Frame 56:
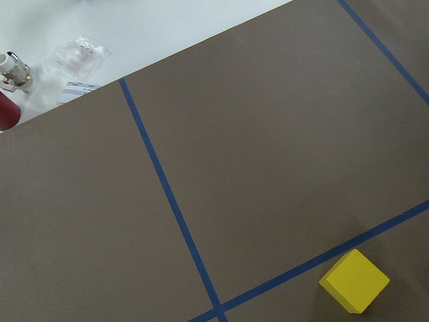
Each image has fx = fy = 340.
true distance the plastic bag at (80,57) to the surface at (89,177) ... 340 millimeters.
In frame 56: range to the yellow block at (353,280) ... 377 millimeters.
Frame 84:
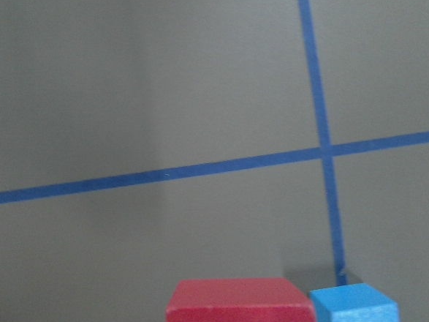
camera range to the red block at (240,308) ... 116 millimeters.
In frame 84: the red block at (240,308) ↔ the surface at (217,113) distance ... 196 millimeters.
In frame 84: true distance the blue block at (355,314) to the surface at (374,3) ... 257 millimeters.
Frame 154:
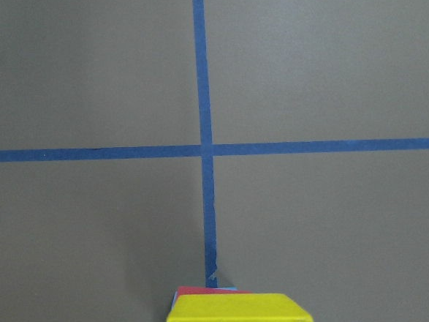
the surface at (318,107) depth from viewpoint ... 297 millimeters.
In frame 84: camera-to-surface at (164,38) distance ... 290 millimeters.
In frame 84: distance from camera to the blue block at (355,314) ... 239 millimeters.
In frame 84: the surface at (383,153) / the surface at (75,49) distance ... 277 millimeters.
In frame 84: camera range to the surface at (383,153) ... 295 millimeters.
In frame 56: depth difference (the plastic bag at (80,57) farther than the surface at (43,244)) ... 246 millimeters.
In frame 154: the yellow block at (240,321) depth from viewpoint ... 119 millimeters.
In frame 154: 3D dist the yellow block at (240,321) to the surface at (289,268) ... 169 millimeters.
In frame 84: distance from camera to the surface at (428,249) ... 294 millimeters.
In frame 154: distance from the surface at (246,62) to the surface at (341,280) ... 202 millimeters.
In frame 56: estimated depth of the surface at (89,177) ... 516 millimeters.
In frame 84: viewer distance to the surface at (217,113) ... 290 millimeters.
